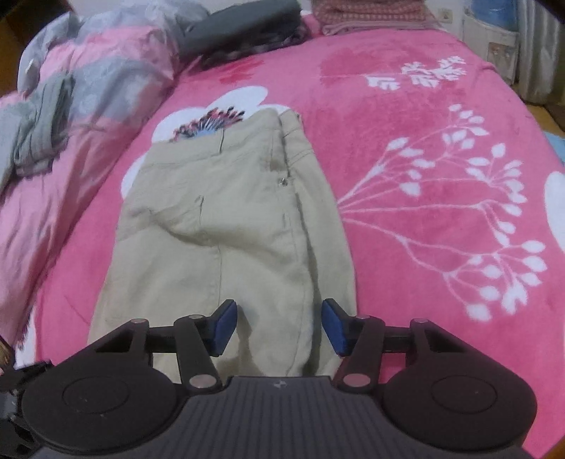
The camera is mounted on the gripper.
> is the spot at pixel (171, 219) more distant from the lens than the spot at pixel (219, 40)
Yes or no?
no
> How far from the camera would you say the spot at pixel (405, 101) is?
approx. 23cm
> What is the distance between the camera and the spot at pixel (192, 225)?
approx. 20cm
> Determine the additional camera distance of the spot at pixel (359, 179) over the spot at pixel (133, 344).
approx. 13cm
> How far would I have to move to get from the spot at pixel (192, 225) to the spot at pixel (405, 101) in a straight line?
approx. 24cm
